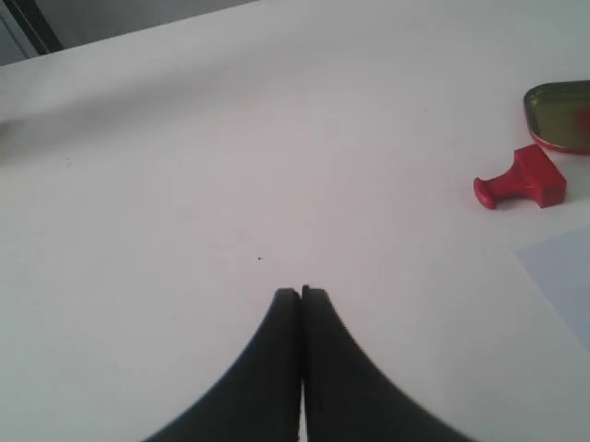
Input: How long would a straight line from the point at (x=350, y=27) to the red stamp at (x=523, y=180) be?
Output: 338 millimeters
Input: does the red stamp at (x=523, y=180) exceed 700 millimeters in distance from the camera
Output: nope
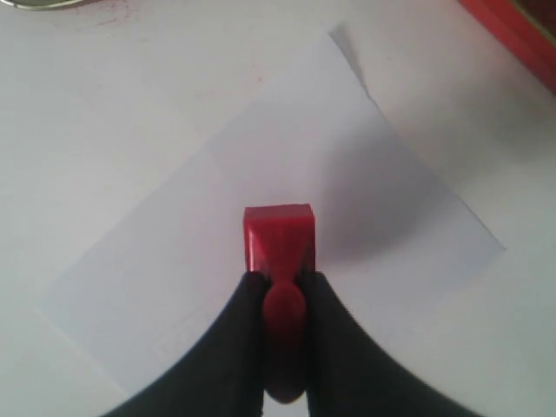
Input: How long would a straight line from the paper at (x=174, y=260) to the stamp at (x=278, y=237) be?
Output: 57 millimeters
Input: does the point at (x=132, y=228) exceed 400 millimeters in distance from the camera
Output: nope
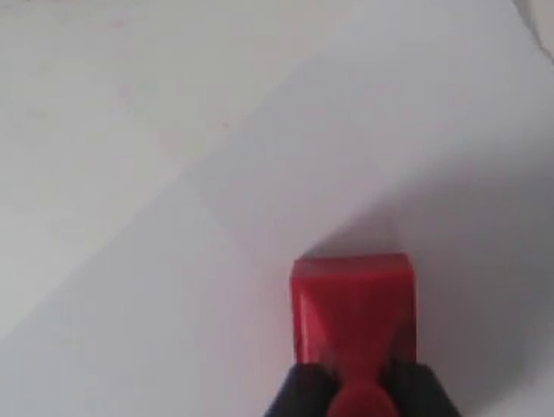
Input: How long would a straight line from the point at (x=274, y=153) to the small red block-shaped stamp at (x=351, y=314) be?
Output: 31 millimeters
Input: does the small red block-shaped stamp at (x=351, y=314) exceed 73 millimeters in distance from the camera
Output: yep
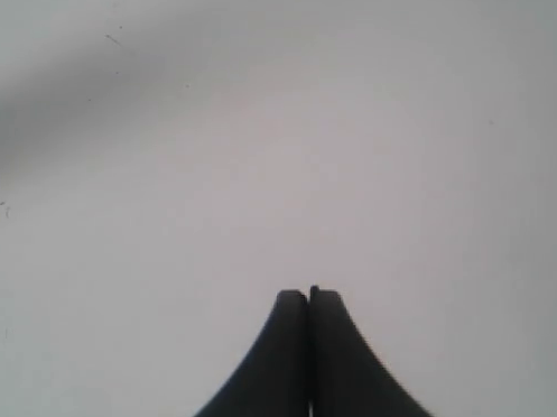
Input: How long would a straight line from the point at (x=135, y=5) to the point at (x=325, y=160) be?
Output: 265 millimeters
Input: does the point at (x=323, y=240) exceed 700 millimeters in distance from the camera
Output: nope
